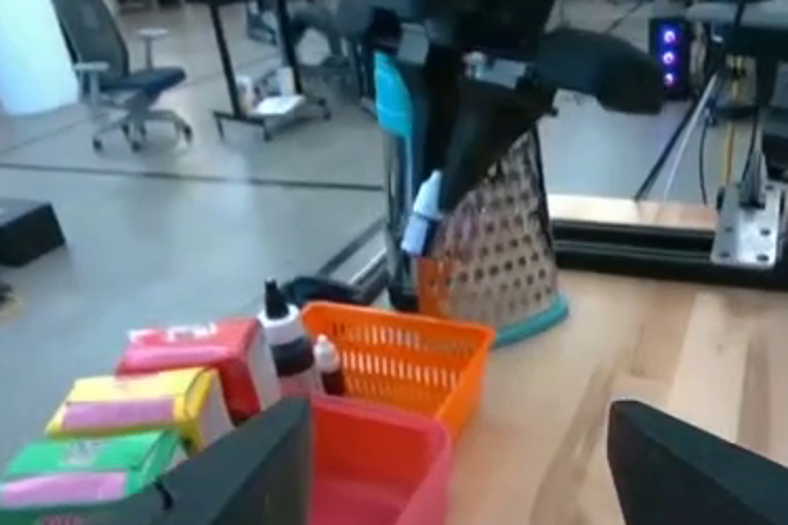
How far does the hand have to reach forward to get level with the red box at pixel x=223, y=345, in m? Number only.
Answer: 0.232
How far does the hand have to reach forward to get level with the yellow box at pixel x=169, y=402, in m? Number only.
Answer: 0.184
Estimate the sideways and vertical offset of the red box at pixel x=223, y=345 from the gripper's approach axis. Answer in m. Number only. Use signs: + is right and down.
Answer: -0.104, 0.086
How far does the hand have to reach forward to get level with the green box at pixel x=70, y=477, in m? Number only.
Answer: 0.140
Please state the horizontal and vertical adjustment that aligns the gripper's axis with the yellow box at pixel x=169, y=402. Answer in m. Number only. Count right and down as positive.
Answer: -0.118, 0.094
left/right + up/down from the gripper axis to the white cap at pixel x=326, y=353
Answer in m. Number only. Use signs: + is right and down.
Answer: -0.064, 0.142
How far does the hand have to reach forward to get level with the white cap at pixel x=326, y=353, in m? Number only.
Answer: 0.348
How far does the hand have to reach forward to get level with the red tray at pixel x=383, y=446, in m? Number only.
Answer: 0.251
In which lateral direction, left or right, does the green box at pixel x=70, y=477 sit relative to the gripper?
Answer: left
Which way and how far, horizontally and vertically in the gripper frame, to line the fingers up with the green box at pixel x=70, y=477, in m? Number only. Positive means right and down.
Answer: -0.146, 0.106
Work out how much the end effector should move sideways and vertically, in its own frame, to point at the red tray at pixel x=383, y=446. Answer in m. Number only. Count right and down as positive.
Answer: -0.021, 0.158
